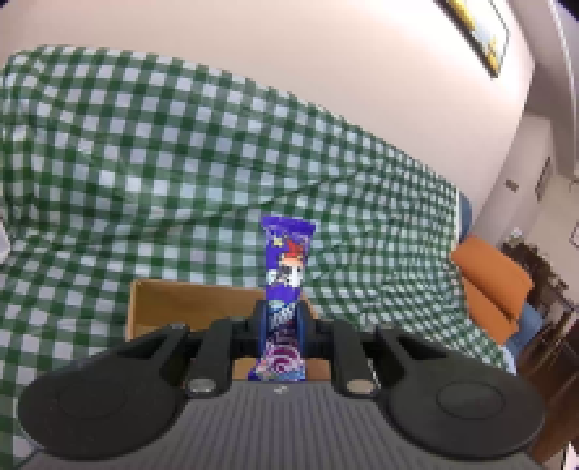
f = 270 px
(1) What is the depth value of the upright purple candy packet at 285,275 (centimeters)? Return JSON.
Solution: {"estimate_cm": 15.6}
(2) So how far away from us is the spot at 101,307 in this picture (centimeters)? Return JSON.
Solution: {"estimate_cm": 38.6}
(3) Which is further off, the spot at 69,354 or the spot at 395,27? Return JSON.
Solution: {"estimate": "spot at 395,27"}
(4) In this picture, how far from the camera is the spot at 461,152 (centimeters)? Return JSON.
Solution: {"estimate_cm": 112.7}
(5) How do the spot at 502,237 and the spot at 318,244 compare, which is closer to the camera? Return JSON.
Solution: {"estimate": "spot at 318,244"}
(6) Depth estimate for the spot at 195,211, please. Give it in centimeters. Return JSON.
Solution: {"estimate_cm": 55.6}
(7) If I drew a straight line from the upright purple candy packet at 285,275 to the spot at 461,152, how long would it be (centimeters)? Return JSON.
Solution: {"estimate_cm": 143.4}
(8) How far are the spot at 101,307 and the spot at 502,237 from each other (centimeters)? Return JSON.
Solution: {"estimate_cm": 333.9}
